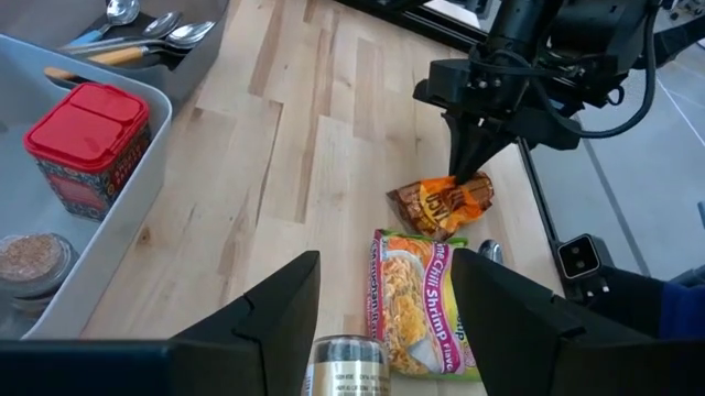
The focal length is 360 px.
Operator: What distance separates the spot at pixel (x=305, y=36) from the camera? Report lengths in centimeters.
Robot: ~50.7 centimeters
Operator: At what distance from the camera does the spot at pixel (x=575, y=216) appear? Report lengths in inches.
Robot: ~78.6 inches
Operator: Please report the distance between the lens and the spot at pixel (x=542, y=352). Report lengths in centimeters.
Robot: ~6.3 centimeters
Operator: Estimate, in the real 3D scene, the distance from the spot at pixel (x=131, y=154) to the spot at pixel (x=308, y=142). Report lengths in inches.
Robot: ~7.5 inches
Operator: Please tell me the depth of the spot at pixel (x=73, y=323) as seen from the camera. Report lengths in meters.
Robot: ~0.210 meters
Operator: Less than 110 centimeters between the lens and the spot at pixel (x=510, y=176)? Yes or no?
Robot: yes
